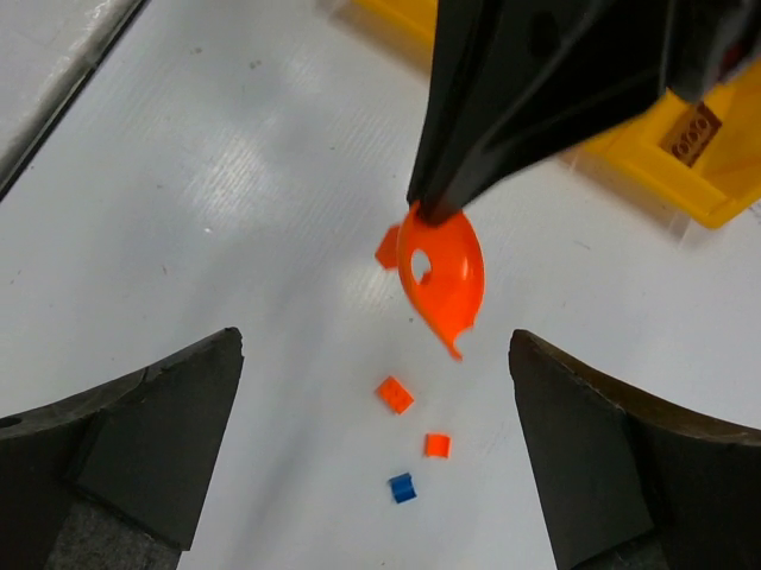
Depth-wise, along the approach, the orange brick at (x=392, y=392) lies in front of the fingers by 7.6 cm.
